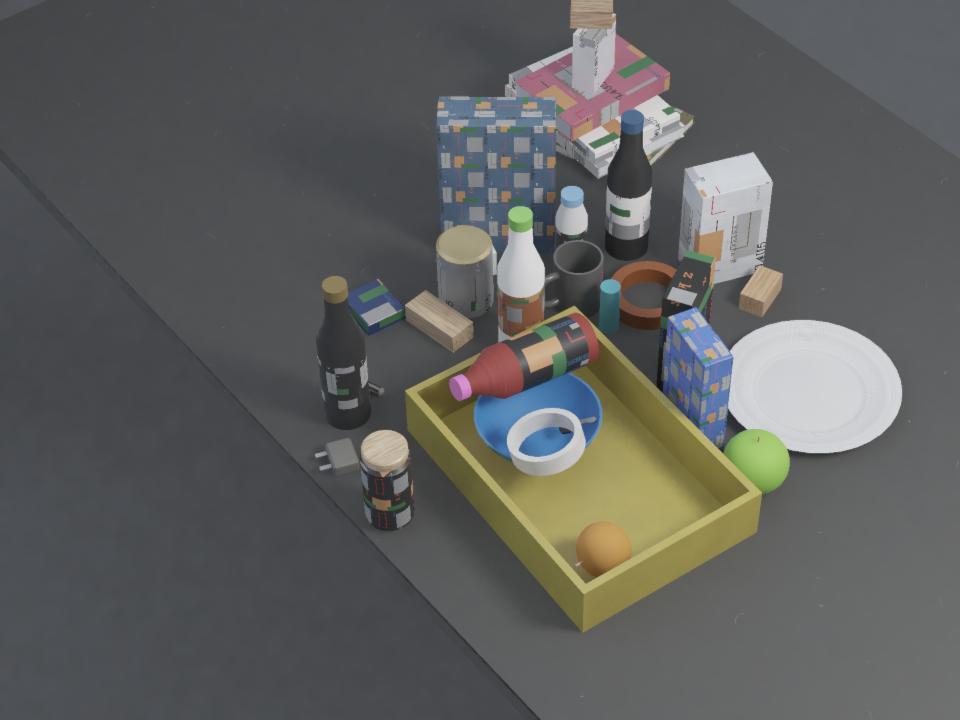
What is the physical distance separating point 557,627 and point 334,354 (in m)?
0.43

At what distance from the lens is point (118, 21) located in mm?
3095

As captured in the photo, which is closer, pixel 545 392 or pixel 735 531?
pixel 735 531

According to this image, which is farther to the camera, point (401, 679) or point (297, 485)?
point (297, 485)

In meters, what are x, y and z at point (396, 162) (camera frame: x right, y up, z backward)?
(-0.121, 0.287, -2.850)

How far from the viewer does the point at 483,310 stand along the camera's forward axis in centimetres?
262.4

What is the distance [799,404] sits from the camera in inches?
98.71

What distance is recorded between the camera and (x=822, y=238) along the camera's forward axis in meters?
2.72

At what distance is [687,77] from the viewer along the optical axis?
297.0cm

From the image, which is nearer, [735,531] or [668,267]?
[735,531]

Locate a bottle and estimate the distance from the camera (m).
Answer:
(529, 359), 2.412 m

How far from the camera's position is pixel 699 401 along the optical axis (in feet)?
7.78

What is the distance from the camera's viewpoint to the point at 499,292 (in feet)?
8.24

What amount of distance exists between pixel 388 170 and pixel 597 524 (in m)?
0.76

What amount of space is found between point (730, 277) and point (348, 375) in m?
0.57

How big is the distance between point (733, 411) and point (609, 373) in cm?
16.5

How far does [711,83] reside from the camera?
2.96 metres

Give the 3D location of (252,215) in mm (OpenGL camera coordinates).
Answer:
(-323, 205, -2779)
